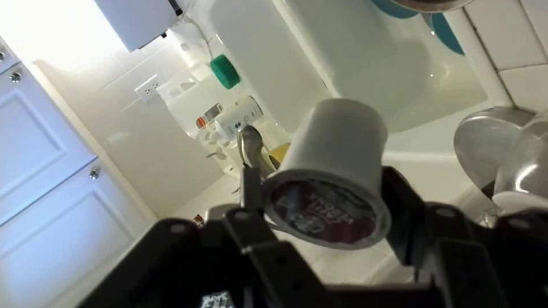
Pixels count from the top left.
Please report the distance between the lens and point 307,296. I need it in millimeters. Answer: 85
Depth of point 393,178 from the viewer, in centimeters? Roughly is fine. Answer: 15
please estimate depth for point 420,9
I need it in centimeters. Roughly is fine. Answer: 35
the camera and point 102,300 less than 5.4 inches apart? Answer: Yes
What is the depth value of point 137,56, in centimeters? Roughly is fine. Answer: 151
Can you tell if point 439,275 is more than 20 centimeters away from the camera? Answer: No
